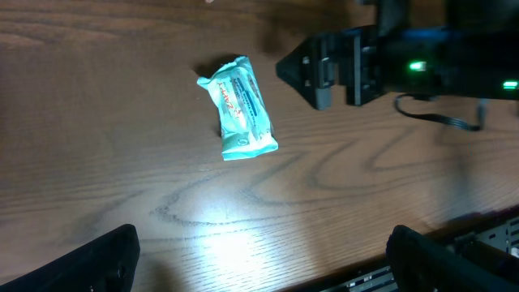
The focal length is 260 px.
Only counting the approach direction, the teal packet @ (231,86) is forward of the fingertip plane by twenty-three centimetres.
Lining my fingers up with the teal packet takes a sideways move of three centimetres to the left.
